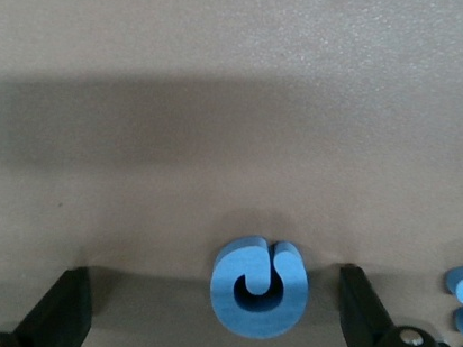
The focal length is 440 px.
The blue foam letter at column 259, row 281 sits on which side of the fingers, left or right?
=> right
